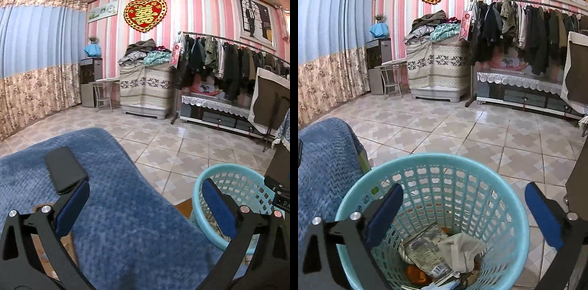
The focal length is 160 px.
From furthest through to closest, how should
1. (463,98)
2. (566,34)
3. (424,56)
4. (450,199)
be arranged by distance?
(463,98) → (424,56) → (566,34) → (450,199)

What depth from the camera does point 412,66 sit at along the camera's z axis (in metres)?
1.883

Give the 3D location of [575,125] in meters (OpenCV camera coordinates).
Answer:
(1.491, -0.211, 1.317)

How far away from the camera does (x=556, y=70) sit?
144.7 centimetres

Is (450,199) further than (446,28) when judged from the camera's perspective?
No

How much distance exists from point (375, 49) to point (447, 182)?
2.850 meters

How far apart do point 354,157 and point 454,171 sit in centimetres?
29.4

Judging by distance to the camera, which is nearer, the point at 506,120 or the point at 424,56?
the point at 506,120

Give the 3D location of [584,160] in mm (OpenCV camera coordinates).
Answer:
(603, 77, 472)

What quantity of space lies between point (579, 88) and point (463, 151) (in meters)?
1.280

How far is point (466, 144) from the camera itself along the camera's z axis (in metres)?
1.166

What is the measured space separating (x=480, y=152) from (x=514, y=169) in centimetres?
26.6

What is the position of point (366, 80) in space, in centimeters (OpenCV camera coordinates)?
(-152.3, -120.2, 261.0)

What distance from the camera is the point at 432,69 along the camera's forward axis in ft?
5.862

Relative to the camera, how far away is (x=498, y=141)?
1172mm

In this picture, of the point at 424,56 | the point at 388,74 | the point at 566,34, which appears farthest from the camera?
the point at 388,74

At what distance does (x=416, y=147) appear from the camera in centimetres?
118.1

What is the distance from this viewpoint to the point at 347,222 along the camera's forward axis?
0.063 meters

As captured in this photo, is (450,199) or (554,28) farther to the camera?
(554,28)

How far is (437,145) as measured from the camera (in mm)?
1183

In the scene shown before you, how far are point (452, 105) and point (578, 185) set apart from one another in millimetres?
1602

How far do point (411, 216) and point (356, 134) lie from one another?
4.600ft

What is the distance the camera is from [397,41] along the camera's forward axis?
225.6cm
